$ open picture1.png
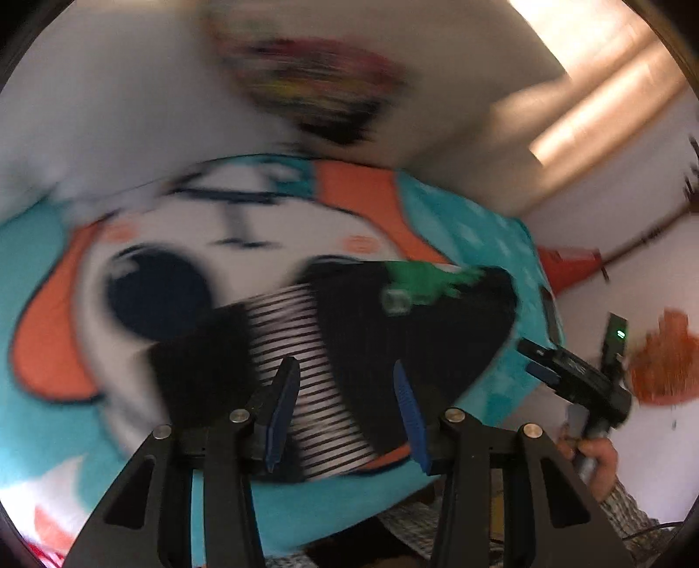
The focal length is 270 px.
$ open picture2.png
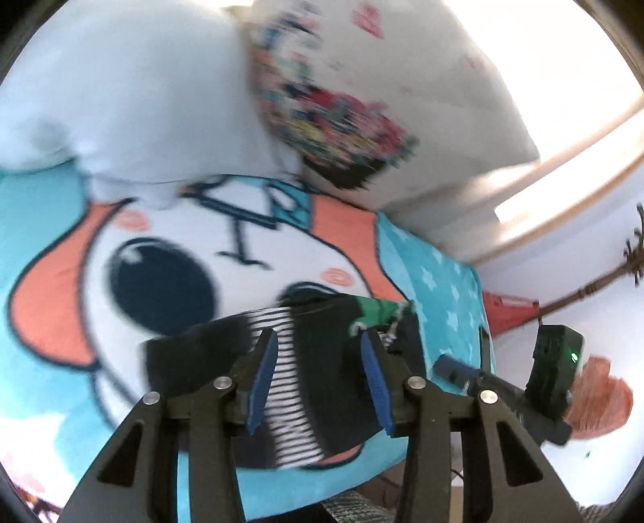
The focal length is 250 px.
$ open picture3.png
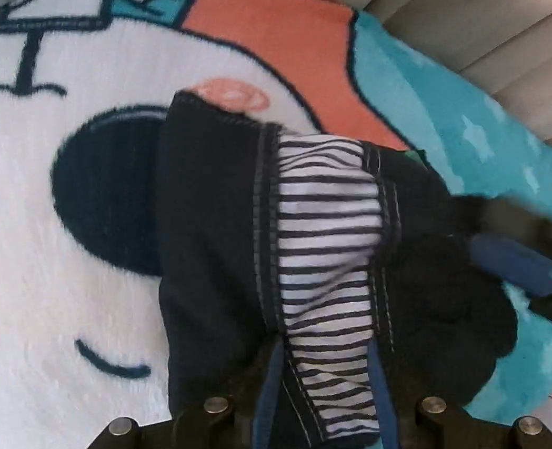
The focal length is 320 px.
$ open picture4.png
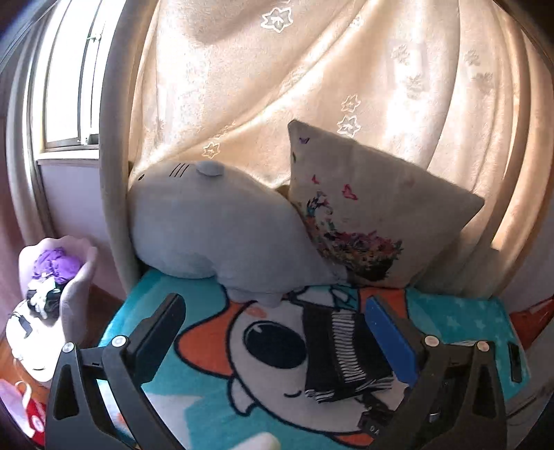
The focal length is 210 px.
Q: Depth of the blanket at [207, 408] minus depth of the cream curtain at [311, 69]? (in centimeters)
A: -11.3 centimeters
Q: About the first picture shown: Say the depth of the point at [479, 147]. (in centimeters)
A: 37.8 centimeters
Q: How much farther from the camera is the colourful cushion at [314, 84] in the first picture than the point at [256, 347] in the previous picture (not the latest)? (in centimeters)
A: 6.5 centimeters
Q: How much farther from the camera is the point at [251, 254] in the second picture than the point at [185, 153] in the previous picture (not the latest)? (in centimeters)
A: 12.9 centimeters
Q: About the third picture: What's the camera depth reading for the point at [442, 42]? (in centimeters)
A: 30.6 centimeters
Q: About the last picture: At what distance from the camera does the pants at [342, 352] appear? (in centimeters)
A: 26.7 centimeters
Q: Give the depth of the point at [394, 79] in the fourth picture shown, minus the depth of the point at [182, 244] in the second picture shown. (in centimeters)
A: 7.1 centimeters
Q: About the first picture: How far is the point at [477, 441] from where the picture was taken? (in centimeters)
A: 6.0 centimeters
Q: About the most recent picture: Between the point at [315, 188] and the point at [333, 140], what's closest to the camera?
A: the point at [333, 140]
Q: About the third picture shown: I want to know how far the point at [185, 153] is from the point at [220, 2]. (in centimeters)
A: 15.0 centimeters
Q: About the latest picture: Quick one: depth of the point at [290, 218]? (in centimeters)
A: 36.1 centimeters
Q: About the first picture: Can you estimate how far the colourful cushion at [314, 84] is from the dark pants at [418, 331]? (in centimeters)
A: 25.8 centimeters
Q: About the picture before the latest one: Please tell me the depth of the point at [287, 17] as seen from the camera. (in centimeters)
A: 21.1 centimeters
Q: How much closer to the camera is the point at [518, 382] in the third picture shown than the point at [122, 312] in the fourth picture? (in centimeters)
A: 8.3 centimeters
